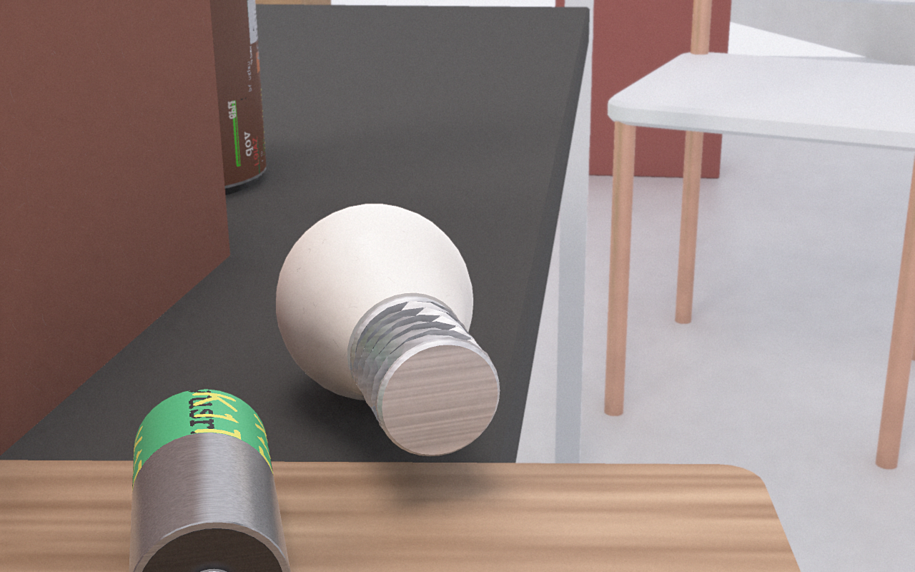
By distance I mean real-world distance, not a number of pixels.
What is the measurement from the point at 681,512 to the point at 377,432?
73 mm

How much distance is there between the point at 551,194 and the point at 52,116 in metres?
0.221

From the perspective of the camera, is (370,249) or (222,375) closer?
(370,249)

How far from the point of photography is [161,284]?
0.345m

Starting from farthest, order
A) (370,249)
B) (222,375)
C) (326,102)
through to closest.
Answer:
(326,102), (222,375), (370,249)

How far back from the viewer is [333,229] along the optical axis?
0.273 metres

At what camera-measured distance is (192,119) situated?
35.8 cm

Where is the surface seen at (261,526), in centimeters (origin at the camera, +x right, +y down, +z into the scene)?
(-3.2, 3.9, 19.6)

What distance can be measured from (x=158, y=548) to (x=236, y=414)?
0.044 metres

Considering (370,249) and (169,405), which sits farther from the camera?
(370,249)

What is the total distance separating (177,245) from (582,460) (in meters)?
1.329

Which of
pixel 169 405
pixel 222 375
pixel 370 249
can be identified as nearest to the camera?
pixel 169 405

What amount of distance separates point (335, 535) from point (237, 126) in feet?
0.811

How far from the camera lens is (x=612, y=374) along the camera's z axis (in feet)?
5.694

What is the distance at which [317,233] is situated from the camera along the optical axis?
0.902 feet

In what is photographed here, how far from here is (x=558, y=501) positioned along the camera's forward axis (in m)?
0.246

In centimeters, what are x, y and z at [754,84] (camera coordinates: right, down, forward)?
(41.6, -28.3, 169.8)

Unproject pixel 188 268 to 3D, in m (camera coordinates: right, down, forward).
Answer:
(-0.080, -0.005, 0.362)

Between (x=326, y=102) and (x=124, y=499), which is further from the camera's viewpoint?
(x=326, y=102)

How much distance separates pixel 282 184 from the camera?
18.58 inches

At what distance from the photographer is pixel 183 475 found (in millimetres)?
206

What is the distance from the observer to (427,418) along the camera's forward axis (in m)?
0.238

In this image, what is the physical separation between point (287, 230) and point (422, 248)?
0.156 meters
